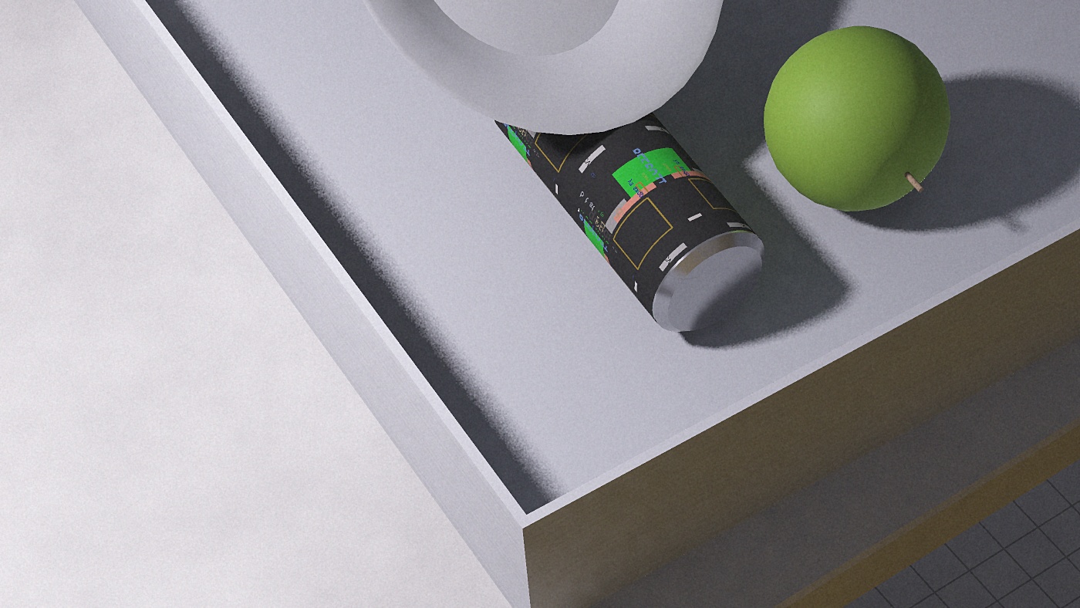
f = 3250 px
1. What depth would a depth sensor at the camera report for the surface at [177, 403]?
4.3 feet
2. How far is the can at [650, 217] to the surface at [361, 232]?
0.4 feet
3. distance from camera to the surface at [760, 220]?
4.4 feet
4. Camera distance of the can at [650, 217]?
4.2 feet
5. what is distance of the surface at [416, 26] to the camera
4.2 feet
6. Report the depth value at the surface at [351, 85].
4.6 feet
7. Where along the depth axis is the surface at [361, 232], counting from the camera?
4.5 feet
